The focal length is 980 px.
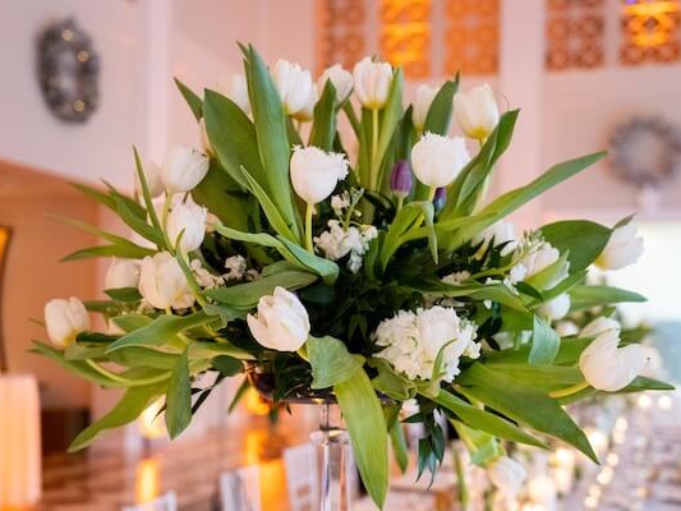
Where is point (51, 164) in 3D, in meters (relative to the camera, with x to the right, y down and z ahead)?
(-2.23, -0.71, 7.55)

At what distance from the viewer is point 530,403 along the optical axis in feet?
4.18

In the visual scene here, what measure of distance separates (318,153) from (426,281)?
0.25 m

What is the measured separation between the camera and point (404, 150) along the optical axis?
163cm

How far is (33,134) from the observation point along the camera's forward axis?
24.2 ft

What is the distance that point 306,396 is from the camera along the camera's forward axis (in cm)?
144

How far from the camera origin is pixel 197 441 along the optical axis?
993 cm

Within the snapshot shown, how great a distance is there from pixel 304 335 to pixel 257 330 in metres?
0.06

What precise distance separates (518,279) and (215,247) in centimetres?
46

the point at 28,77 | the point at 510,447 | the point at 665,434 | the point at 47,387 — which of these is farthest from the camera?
the point at 47,387

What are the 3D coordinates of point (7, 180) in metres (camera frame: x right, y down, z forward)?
(-3.06, -0.69, 8.97)

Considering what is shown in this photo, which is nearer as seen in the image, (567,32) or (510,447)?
(510,447)

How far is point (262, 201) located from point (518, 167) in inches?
373

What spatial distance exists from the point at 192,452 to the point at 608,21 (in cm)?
623

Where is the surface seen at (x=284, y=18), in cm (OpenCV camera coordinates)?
(-65, -276, 1137)

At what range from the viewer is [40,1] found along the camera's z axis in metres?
7.44

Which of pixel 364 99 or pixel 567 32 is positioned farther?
pixel 567 32

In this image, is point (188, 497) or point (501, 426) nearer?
point (501, 426)

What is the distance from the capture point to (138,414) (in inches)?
58.9

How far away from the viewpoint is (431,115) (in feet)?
5.16

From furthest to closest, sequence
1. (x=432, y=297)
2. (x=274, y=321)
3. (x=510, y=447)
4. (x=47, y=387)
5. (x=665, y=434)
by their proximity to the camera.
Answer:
(x=47, y=387) > (x=665, y=434) > (x=510, y=447) > (x=432, y=297) > (x=274, y=321)

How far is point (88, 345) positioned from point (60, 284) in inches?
355

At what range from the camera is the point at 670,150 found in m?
10.1
